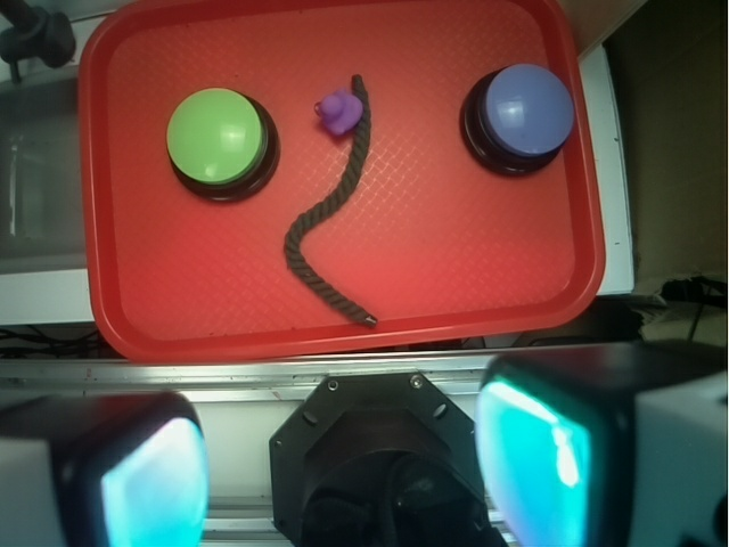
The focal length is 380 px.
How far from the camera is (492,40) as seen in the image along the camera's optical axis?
310 mm

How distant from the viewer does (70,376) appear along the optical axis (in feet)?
0.950

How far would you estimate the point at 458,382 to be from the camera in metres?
0.293

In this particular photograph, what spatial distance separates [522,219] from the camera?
0.306 metres

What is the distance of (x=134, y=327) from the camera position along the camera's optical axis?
0.294 m

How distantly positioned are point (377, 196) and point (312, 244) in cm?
6.5

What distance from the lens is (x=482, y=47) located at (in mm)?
309

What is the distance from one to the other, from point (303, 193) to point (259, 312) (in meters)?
0.101

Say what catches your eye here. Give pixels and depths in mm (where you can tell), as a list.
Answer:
- long dark green twisted rope (325, 210)
- small purple knob (341, 111): 276 mm
- red tray (478, 286): 303 mm
- green button (216, 133): 264 mm
- purple dome button (521, 111): 273 mm

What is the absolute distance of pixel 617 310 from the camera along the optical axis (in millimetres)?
311

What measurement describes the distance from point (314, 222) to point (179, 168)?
0.352 ft

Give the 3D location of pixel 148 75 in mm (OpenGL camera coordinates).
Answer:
(-165, 170, -301)

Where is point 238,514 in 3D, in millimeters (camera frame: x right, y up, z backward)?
(-85, -185, -285)

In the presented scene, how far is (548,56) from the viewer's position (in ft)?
1.013

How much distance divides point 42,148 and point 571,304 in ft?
1.512
